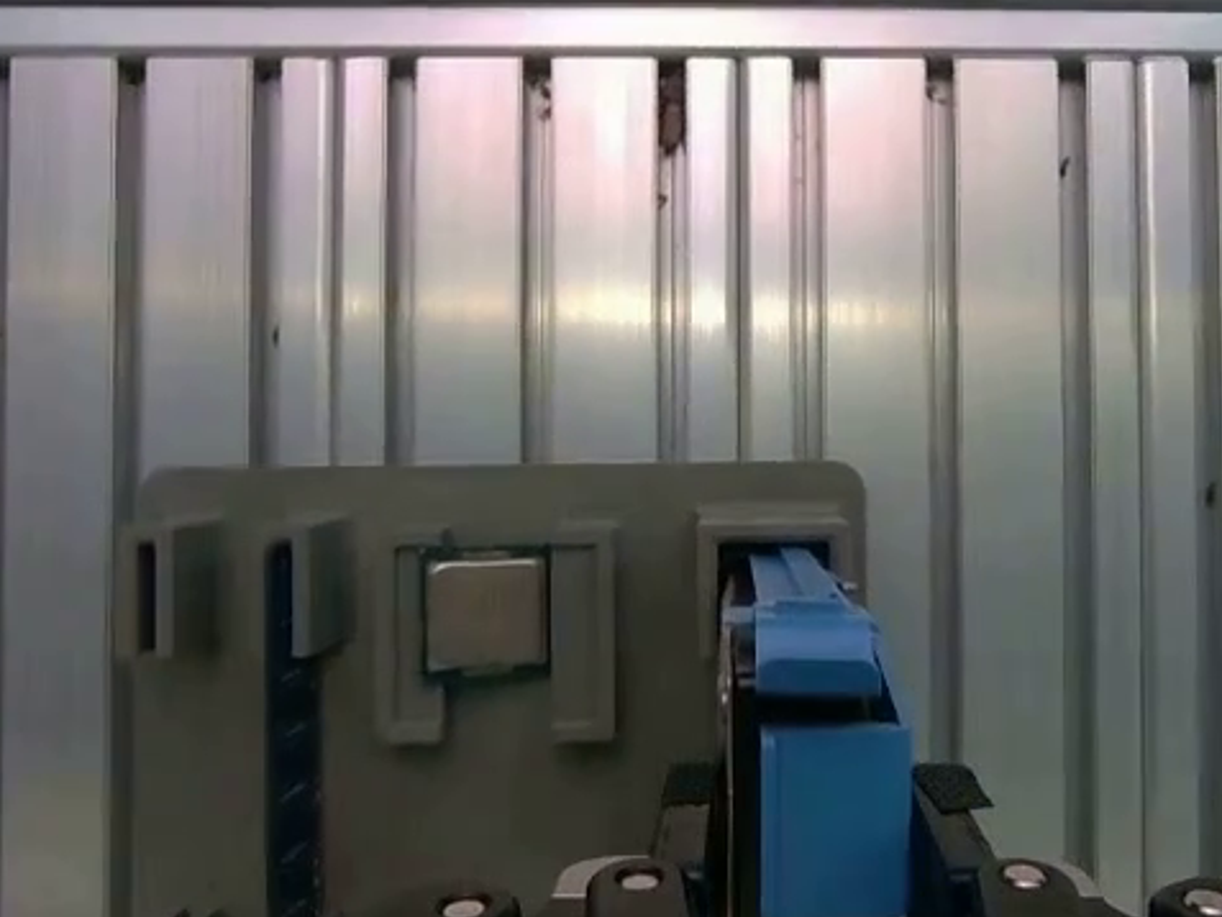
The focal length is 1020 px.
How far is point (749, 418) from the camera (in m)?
0.299
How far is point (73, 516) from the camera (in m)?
0.294
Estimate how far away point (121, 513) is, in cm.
29.6
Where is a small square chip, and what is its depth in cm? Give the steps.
Pixel: (488, 610)
Edge pixels: (485, 551), (485, 674)
Apparent span = 674 - 551 = 123 px
Physical span ≈ 3.4 cm
Depth = focal length × physical span / apparent span = 1020 × 3.4 / 123 = 28.2 cm
